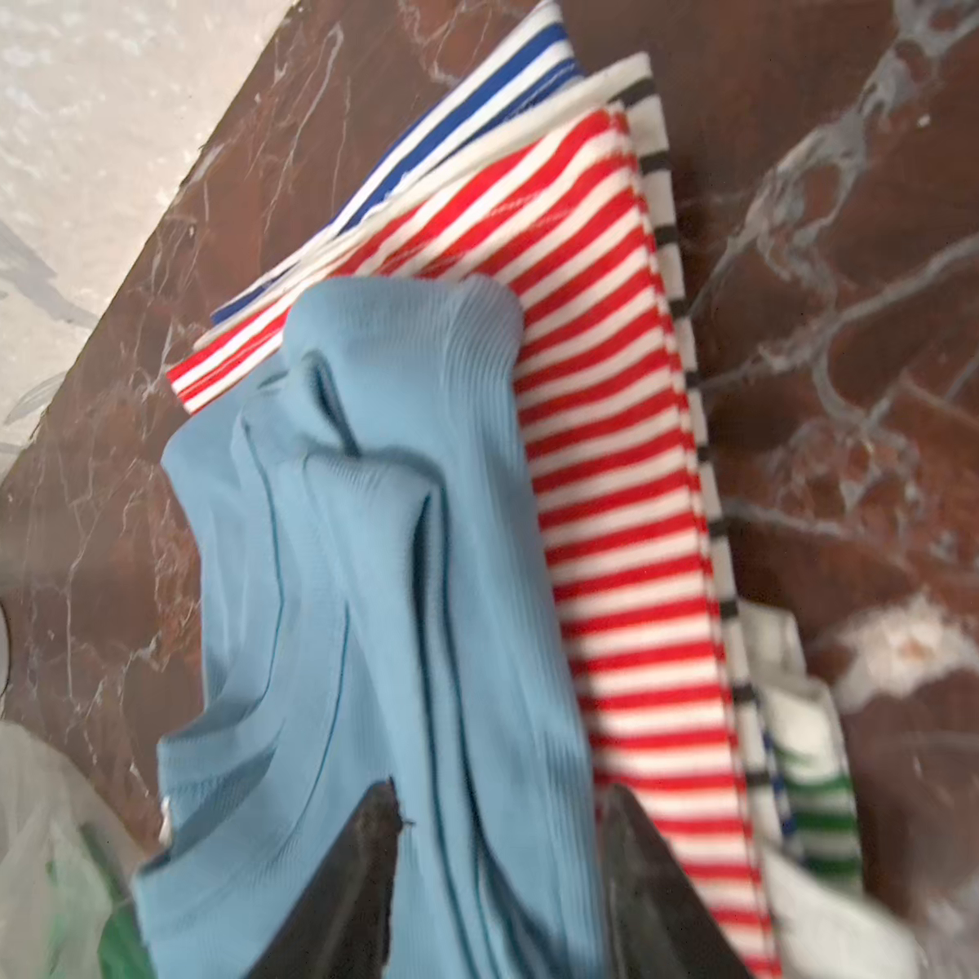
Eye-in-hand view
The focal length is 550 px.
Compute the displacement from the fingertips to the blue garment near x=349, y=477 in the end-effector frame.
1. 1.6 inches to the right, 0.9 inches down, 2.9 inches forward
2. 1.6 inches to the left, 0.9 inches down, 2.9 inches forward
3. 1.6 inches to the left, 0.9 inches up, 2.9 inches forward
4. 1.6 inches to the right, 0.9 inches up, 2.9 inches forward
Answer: 3.
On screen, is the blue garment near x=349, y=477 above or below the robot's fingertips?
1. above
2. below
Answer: 1.
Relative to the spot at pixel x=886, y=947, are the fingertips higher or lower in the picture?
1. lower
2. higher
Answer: 2.
